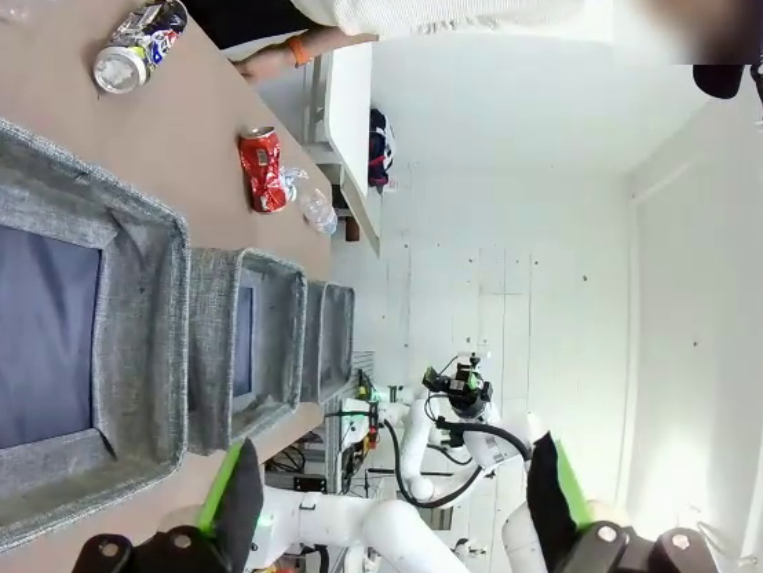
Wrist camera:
the red can located at [259, 142] is the destination; in depth from the camera, the bottle located at [14, 3] goes farther
In this photo, the way the red can located at [259, 142] must go, left or right, to reach the bottle located at [14, 3] is left.
